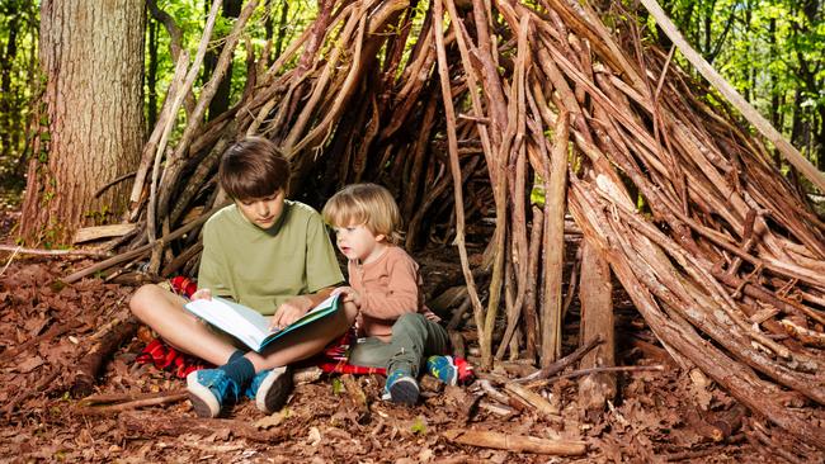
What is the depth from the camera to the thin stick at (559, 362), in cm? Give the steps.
Edges: (523, 383), (603, 340)
Real size across the view ~ 40.2 cm
Size in pixels = sqrt((603 - 523)**2 + (383 - 340)**2) = 91 px
Focal length ~ 790 px
Distance from the camera = focal length * real size / size in pixels = 790 * 40.2 / 91 = 349.0 cm
